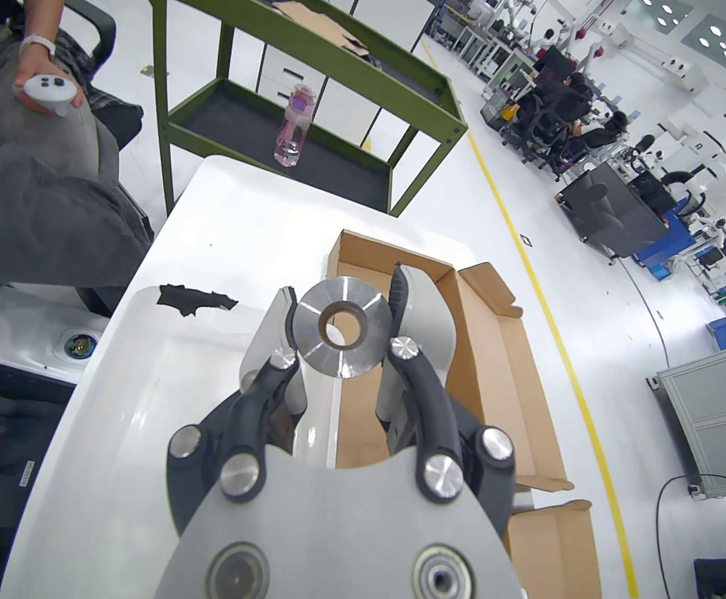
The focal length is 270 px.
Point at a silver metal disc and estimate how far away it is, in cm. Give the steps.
Pixel: (341, 294)
Edge pixels: (329, 375), (354, 278)
Size in pixels = sqrt((354 - 329)^2 + (375 - 278)^2) = 100 px
Actual size: about 4.1 cm
Depth = focal length * actual size / size in pixels = 270 * 4.1 / 100 = 11.1 cm
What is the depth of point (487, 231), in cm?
206.0
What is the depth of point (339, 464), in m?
0.31
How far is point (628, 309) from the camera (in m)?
2.62
